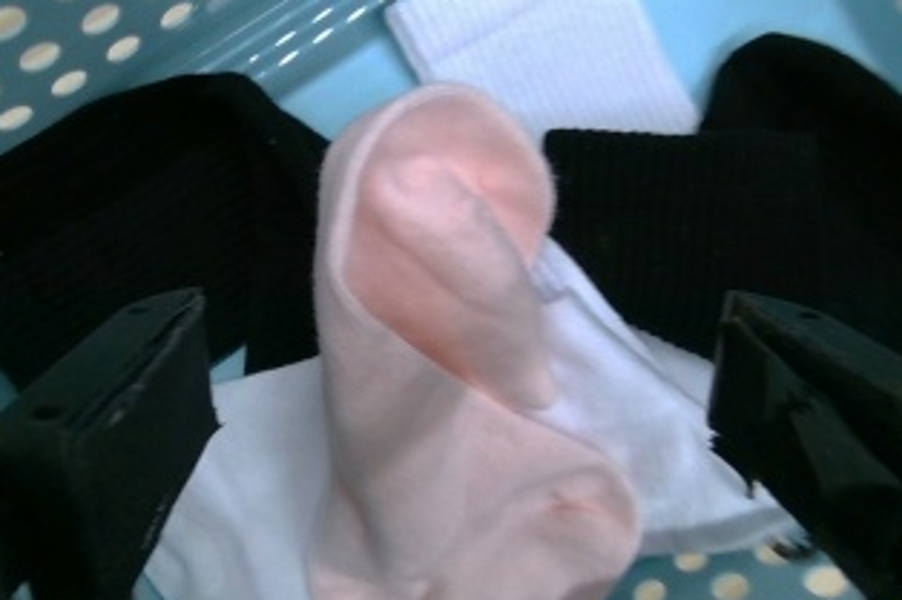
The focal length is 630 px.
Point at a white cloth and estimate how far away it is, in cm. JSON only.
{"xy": [529, 27], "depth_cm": 17.8}
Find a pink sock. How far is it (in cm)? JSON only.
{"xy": [475, 541], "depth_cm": 15.2}
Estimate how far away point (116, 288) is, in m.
0.161
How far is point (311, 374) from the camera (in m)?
0.158
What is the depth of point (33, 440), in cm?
6.3
